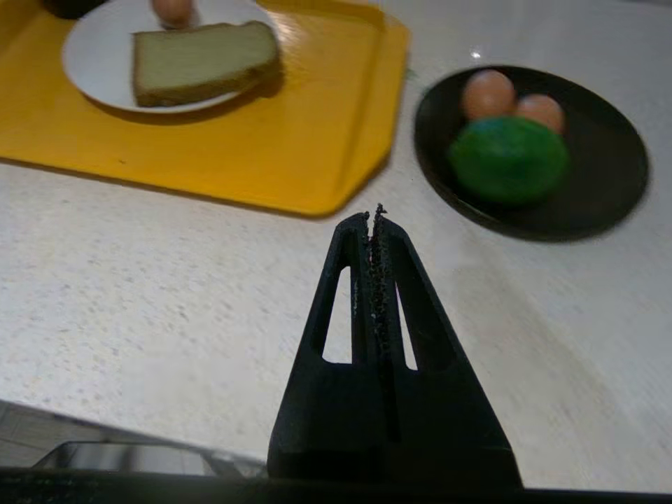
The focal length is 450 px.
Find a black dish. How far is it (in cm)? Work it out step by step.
Location: (604, 176)
Edges: (414, 116), (644, 193)
Size in the image = √((644 − 414)² + (193 − 116)²) = 243 px
True size ≈ 19.7 cm
Distance = focal length × true size ÷ size in the image = 450 × 19.7 ÷ 243 = 36.5 cm
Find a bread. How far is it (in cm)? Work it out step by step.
Location: (202, 61)
Edges: (132, 71), (280, 55)
Size in the image = √((280 − 132)² + (71 − 55)²) = 149 px
True size ≈ 12.9 cm
Distance = focal length × true size ÷ size in the image = 450 × 12.9 ÷ 149 = 39.0 cm
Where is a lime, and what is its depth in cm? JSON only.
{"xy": [508, 159], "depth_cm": 31.1}
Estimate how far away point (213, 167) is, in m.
0.37
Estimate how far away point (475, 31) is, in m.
0.47
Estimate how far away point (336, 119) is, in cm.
40.2
